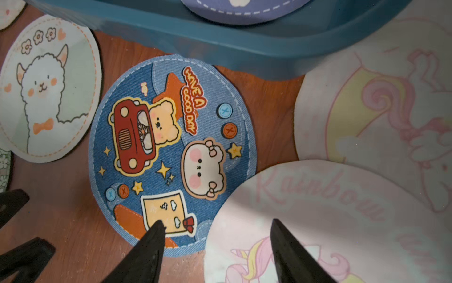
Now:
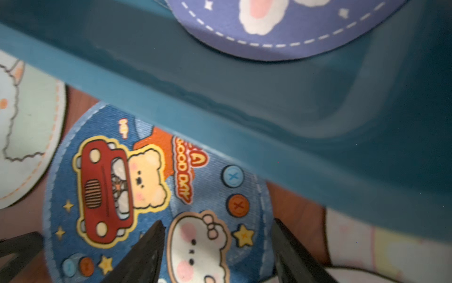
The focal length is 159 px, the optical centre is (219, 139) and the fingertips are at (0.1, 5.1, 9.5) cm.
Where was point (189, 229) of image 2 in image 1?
[196, 153]
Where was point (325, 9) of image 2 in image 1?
out of view
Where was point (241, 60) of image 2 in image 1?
[230, 27]
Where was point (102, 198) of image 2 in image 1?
[132, 141]
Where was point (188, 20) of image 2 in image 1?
[190, 2]
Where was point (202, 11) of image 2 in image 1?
out of view
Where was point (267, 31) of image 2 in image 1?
[246, 3]
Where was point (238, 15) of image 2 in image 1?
out of view
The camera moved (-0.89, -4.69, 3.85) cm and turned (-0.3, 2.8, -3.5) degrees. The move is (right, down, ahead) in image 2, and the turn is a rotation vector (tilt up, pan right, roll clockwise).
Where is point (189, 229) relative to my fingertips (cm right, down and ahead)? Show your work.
In image 1: (196, 153)
Lens distortion: small
Without the rotation = (196, 153) rotated by (0.3, -2.8, 3.5) degrees = (187, 151)
Disparity in y = 151 - 229 = -78 px
Pixels from centre = 151 - 139 = 12 px
Depth = (focal length * move down - pixels from centre * move ahead) / disparity = (159 * (-4.69) - 12 * 3.85) / (-78) = (-745.71 - 46.2) / (-78) = -791.91 / (-78) = 10.2 cm
Right of the camera: about -1.9 cm
Down from the camera: about 5.4 cm
Offset = (right, down, depth) - fingertips = (-1.9, 5.4, 10.2) - (0.1, 5.1, 9.5) = (-2.0, 0.3, 0.7) cm
Between the fingers? yes
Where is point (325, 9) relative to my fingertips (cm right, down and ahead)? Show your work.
In image 1: out of view, so can't triangulate
Estimated depth: about 8.7 cm
Right of the camera: about 5.9 cm
Down from the camera: about -6.7 cm
Offset = (right, down, depth) - fingertips = (5.9, -6.7, 8.7) - (0.1, 5.1, 9.5) = (5.8, -11.8, -0.8) cm
Between the fingers? no
